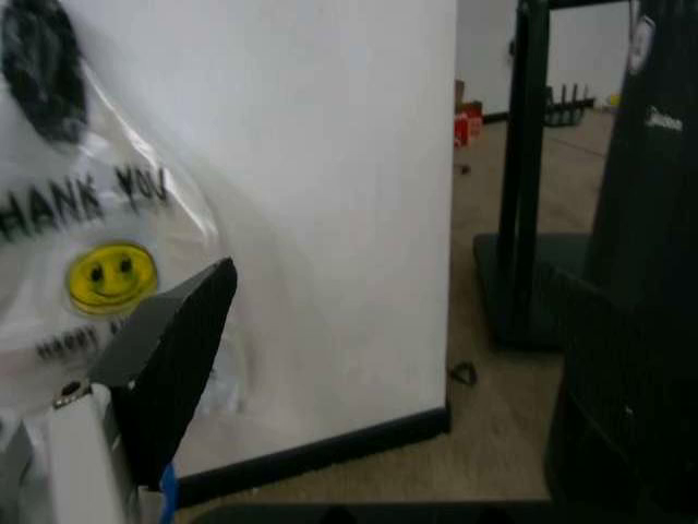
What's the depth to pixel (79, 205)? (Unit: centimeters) 43.9
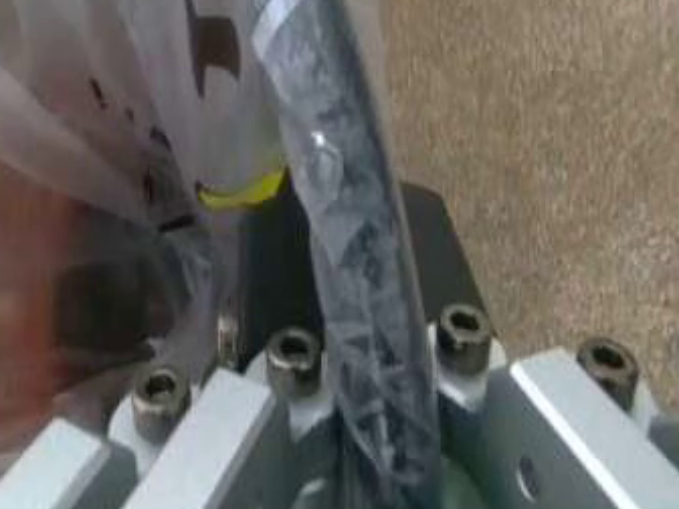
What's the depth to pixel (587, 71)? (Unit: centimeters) 34.4
